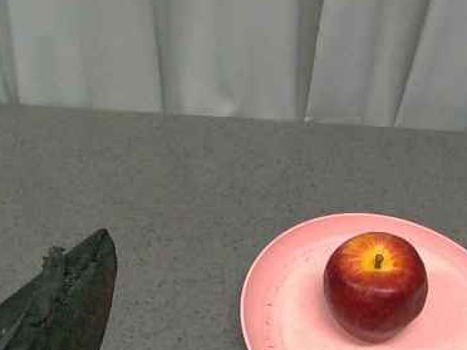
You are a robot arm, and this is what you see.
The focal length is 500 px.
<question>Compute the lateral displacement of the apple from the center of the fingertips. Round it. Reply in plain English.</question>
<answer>Maybe 7 centimetres to the right.</answer>
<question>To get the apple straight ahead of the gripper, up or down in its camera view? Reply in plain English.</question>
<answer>Looks like down.</answer>
